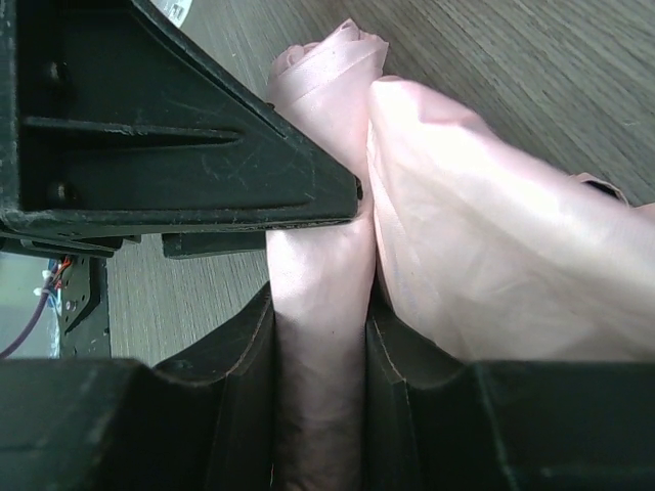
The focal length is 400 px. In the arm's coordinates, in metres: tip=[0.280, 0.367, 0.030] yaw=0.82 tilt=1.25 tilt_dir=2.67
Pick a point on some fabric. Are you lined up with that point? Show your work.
Fabric: at (317, 256)
Where the gripper would land, going straight down: (321, 293)
Offset right in the picture ≈ 0.026 m
Offset up in the picture ≈ 0.004 m
Picture right, in the arm's axes = (cos(yaw), sin(yaw)) = (cos(0.82), sin(0.82)) = (0.682, 0.731)
Picture up, in the arm's axes = (-sin(yaw), cos(yaw)) = (-0.731, 0.682)
Move = offset right × picture right + offset up × picture up = 0.026 × (0.682, 0.731) + 0.004 × (-0.731, 0.682) = (0.015, 0.022) m
Goal = tip + move = (0.280, 0.367) + (0.015, 0.022) = (0.295, 0.389) m
Distance to move = √(0.015² + 0.022²) = 0.027 m
Lined up (within 0.02 m)? 0.027 ≥ 0.02, so no
